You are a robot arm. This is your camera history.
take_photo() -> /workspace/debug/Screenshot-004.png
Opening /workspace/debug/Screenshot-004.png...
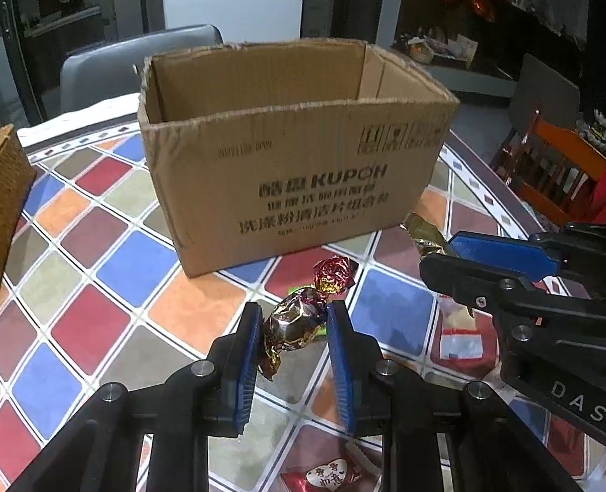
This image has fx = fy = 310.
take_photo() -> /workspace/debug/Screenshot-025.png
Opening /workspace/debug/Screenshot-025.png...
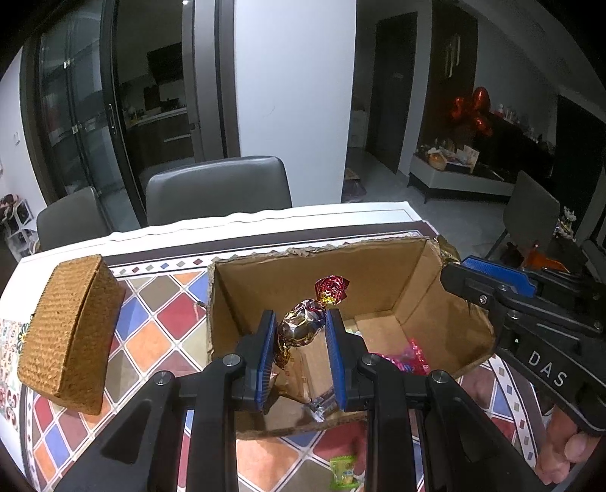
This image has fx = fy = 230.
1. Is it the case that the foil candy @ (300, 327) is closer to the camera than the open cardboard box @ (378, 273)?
Yes.
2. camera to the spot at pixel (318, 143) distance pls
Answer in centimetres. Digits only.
114.8
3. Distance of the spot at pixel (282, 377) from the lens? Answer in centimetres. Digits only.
22.0
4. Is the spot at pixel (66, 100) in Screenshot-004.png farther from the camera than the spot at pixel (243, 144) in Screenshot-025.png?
No.
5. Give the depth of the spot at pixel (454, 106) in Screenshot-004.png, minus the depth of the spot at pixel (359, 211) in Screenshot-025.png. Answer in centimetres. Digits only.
-34.1
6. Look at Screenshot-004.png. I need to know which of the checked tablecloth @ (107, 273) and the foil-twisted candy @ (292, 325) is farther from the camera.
checked tablecloth
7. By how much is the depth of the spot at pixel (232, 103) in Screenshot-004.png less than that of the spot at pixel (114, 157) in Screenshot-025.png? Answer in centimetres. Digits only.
74.9
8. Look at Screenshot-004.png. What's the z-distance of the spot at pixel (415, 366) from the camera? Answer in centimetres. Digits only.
22.2
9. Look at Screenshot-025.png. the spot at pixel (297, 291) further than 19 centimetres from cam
Yes.
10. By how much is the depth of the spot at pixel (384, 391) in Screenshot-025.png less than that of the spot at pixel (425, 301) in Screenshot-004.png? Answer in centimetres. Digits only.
20.0
